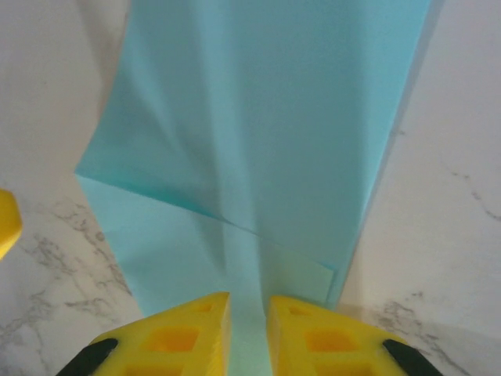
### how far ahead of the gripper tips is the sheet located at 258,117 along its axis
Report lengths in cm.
2.3 centimeters.

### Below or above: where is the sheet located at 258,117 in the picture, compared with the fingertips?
Above.

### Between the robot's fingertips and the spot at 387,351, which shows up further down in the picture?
The spot at 387,351.

